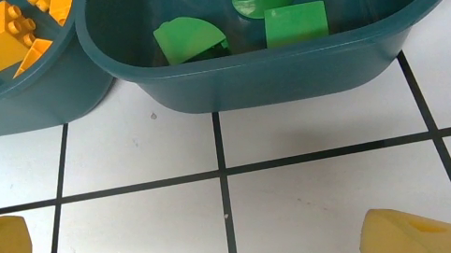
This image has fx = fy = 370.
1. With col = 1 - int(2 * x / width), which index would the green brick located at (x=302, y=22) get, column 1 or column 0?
column 0
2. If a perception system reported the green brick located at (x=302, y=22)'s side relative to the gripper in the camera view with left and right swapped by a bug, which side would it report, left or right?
left
